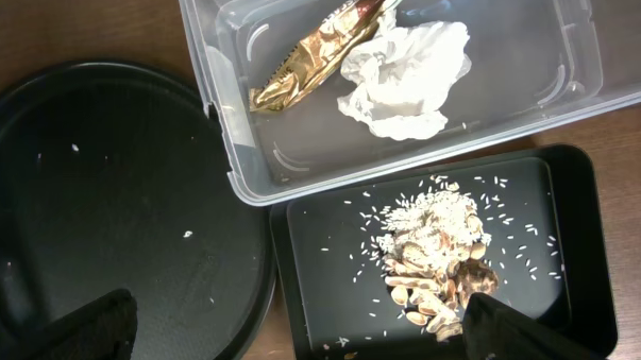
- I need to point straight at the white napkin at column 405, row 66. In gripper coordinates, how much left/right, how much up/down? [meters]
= right 0.084 / up 0.042
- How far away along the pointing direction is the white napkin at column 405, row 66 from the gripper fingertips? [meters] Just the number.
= 0.216
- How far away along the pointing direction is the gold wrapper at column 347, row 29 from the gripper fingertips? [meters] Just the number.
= 0.260
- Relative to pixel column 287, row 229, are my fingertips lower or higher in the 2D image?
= lower
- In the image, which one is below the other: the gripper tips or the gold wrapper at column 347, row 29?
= the gripper tips
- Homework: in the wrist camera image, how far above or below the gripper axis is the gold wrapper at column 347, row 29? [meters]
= up 0.069
